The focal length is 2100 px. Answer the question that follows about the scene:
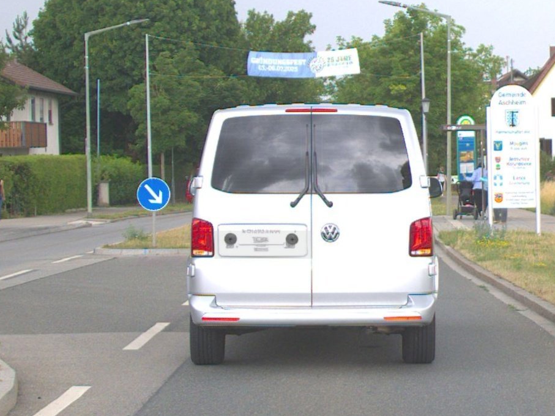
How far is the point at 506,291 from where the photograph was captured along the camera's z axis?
83.9 feet

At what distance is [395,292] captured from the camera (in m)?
14.9

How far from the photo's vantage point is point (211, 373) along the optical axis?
15.5 metres

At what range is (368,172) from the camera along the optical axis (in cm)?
1483

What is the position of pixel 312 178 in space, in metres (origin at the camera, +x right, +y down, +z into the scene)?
(0.25, -0.20, 14.78)

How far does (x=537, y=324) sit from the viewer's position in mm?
19977

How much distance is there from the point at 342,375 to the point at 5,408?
11.7 ft

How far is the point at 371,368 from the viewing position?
51.7ft

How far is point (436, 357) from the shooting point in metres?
15.3

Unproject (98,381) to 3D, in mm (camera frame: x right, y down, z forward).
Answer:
(-1259, 1218, 14899)

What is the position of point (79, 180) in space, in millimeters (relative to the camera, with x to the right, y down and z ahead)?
(-7220, -998, 76841)

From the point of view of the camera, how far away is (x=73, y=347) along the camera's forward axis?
1769 centimetres

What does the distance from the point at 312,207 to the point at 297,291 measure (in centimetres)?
60

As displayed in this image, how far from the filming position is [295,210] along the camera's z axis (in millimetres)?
14921

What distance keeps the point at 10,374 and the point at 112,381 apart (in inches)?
35.3
